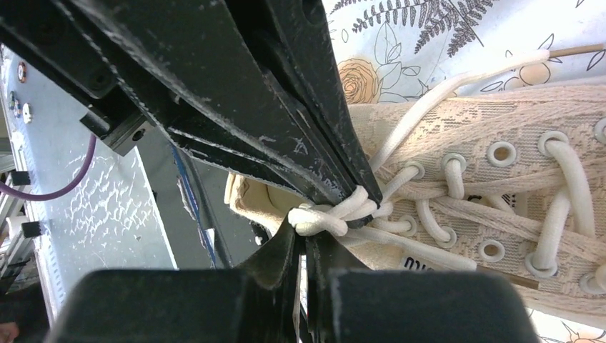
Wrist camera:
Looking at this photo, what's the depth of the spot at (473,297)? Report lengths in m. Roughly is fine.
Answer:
Around 0.03m.
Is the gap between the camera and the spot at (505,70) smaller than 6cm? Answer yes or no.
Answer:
No.
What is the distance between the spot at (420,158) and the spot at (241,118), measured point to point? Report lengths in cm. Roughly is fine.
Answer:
Around 8cm.
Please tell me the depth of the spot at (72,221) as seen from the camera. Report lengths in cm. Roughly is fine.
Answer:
Around 48cm.
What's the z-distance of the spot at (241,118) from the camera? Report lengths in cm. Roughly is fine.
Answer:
Around 7cm.
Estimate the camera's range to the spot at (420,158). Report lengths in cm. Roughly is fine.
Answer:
Around 12cm.
